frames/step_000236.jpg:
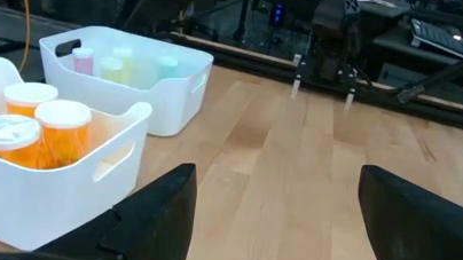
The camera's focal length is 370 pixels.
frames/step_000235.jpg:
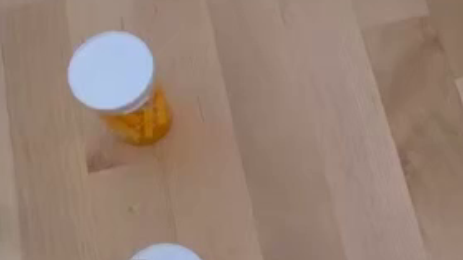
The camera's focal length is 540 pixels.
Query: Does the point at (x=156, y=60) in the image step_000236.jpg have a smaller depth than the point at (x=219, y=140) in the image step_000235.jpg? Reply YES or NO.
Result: NO
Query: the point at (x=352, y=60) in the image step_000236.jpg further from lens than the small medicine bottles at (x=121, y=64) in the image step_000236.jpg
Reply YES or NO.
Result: YES
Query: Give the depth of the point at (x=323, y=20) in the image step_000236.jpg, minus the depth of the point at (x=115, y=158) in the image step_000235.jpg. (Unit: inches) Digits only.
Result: 12.7
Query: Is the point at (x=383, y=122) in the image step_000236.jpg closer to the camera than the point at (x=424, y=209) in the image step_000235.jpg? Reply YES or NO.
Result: NO
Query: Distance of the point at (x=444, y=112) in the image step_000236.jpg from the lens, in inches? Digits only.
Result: 27.8
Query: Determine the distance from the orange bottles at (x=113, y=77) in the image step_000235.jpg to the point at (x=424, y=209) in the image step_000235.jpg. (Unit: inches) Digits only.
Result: 7.5
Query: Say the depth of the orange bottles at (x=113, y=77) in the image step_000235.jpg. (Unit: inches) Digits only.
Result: 11.2
